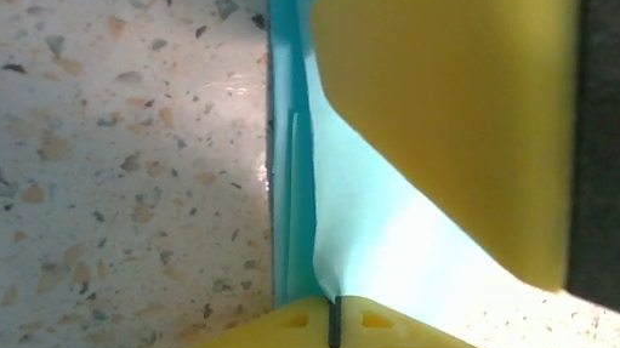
gripper move toward the light-blue paper at column 293, row 100 - Left by 0.007 meters, up by 0.044 meters and forward by 0.008 meters.
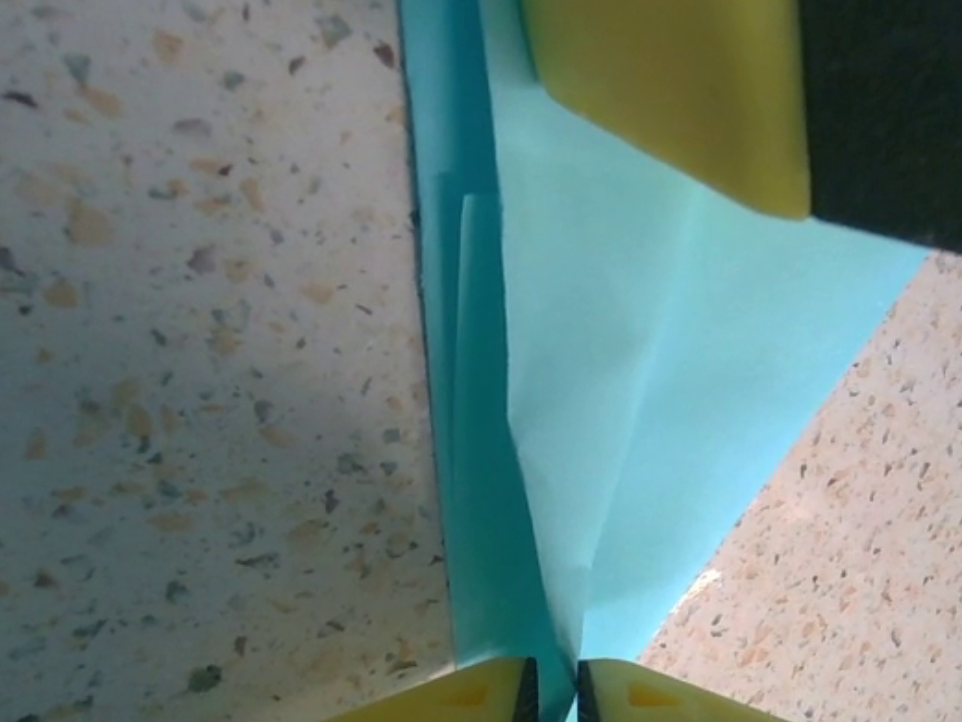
gripper move toward the paper at column 678, row 393 - Right by 0.017 meters, up by 0.030 meters and forward by 0.027 meters.
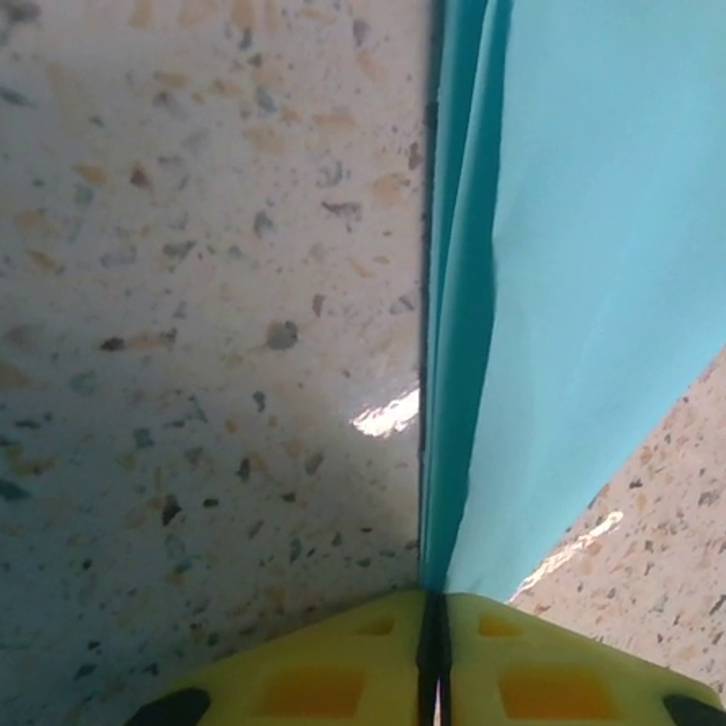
gripper move toward the paper at column 638, row 213 - Right by 0.029 meters, up by 0.054 meters and forward by 0.026 meters.
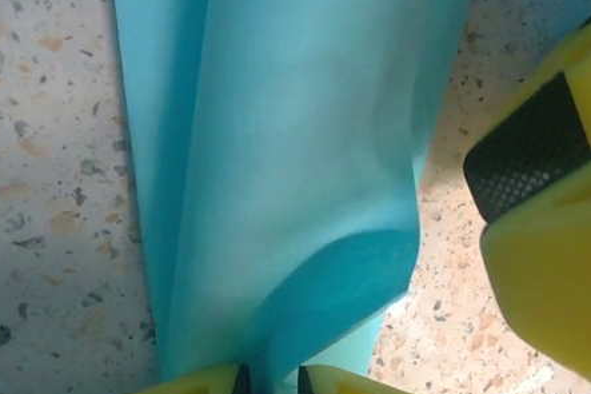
gripper move toward the blue paper at column 292, row 107 - Right by 0.003 meters, up by 0.046 meters and forward by 0.019 meters.
